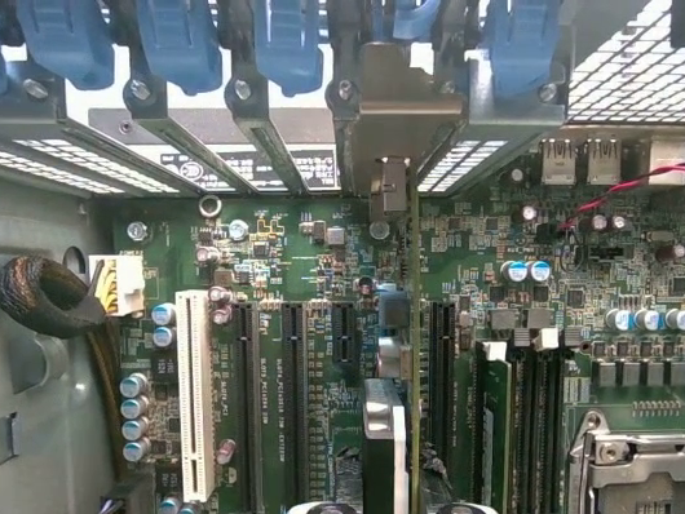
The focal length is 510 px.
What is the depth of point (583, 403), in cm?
21.9
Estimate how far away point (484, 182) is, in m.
0.209
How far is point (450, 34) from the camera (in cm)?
9.7
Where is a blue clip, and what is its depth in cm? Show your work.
Location: (286, 45)
Edges: (256, 49), (318, 46)
Apparent span = sqrt((318 - 256)**2 + (49 - 46)**2) = 62 px
True span ~ 1.1 cm
Depth = focal length * true span / apparent span = 510 * 1.1 / 62 = 9.0 cm
